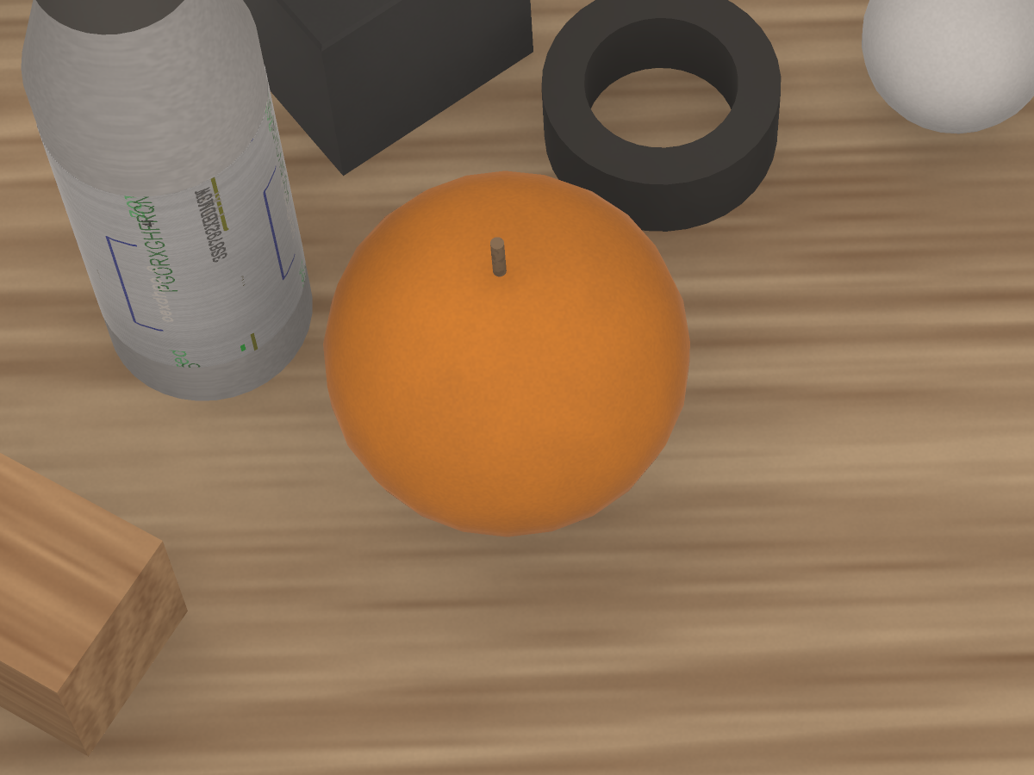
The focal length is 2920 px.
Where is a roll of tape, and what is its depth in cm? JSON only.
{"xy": [671, 172], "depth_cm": 59.6}
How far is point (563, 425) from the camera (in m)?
0.53
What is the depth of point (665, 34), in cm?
61.9
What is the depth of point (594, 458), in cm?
53.9
